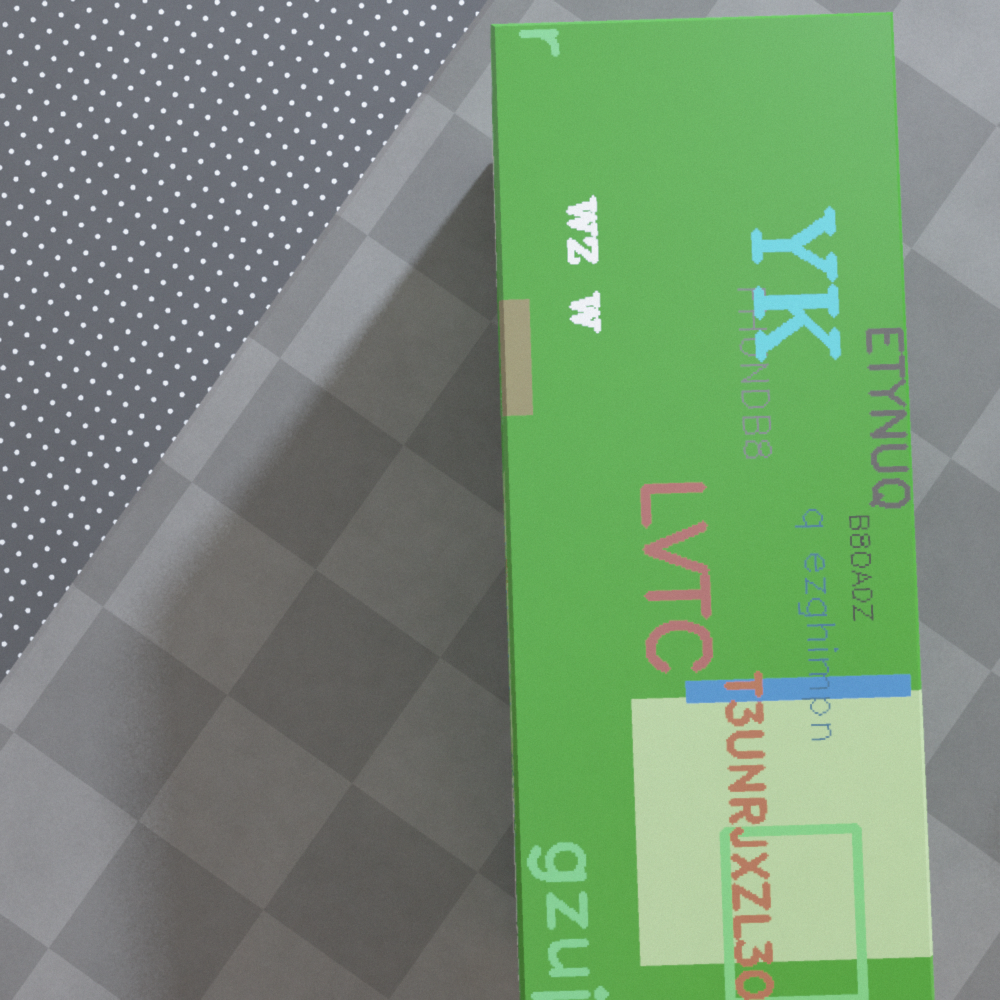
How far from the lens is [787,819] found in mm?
186

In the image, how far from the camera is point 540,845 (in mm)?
186

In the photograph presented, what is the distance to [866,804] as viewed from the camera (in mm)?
187

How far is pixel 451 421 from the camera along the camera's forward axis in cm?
25.8

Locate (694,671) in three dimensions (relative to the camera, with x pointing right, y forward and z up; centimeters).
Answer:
(3.4, 18.7, -3.0)

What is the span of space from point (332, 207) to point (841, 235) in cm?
74.5

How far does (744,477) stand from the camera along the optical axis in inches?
7.41

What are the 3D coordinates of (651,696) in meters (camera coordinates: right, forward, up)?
(0.026, 0.187, -0.034)

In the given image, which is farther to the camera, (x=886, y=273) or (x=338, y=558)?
(x=338, y=558)

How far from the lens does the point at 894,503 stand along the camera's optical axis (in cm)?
18.8

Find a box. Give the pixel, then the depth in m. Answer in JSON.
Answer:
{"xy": [709, 511], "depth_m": 0.188}

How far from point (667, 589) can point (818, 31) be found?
102mm

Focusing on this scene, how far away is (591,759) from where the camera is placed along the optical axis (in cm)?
18.7

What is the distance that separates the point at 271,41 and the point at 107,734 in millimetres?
769

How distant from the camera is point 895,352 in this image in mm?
189

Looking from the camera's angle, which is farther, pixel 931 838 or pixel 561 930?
pixel 931 838

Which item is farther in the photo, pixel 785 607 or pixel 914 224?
pixel 914 224

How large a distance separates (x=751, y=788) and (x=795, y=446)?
6.0cm
